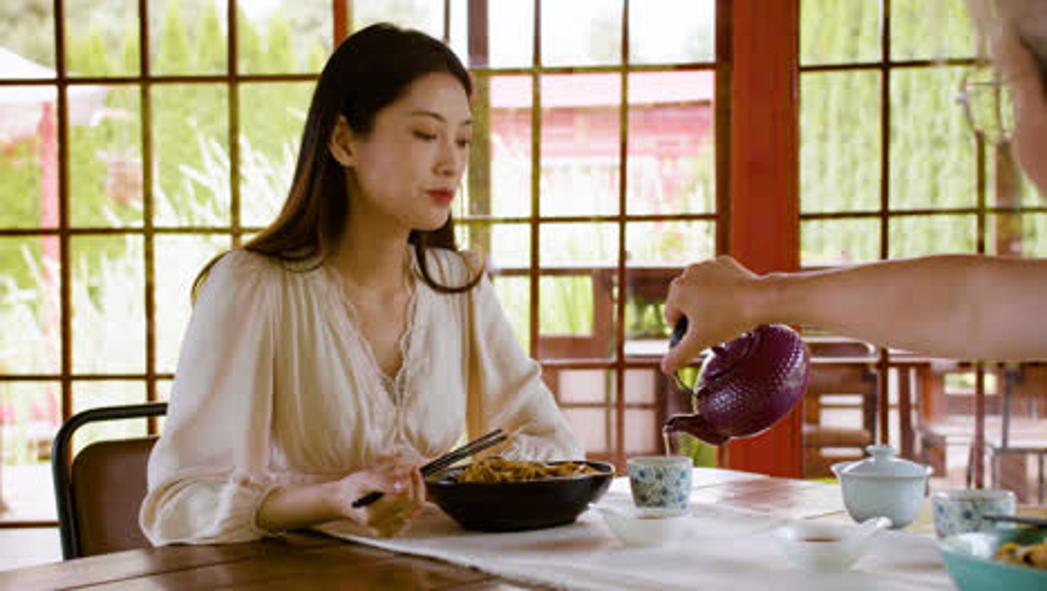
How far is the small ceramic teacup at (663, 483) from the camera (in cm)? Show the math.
Opposite edges: (628, 481), (692, 481)
Physical span ≈ 8.2 cm
Span in pixels = 692 - 628 = 64 px
Focal length ≈ 1100 px
Depth = focal length × physical span / span in pixels = 1100 × 8.2 / 64 = 140.9 cm
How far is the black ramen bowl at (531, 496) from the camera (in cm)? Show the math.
Opposite edges: (427, 487), (612, 480)
Physical span ≈ 21.8 cm
Span in pixels = √((612 - 427)² + (487 - 480)²) = 185 px
Depth = focal length × physical span / span in pixels = 1100 × 21.8 / 185 = 129.6 cm
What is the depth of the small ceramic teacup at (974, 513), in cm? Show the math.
Opposite edges: (932, 515), (1017, 503)
Physical span ≈ 9.2 cm
Span in pixels = √((1017 - 932)² + (515 - 503)²) = 86 px
Depth = focal length × physical span / span in pixels = 1100 × 9.2 / 86 = 117.7 cm
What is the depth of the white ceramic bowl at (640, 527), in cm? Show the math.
Opposite edges: (597, 512), (685, 518)
Physical span ≈ 9.6 cm
Span in pixels = √((685 - 597)² + (518 - 512)²) = 88 px
Depth = focal length × physical span / span in pixels = 1100 × 9.6 / 88 = 120.0 cm
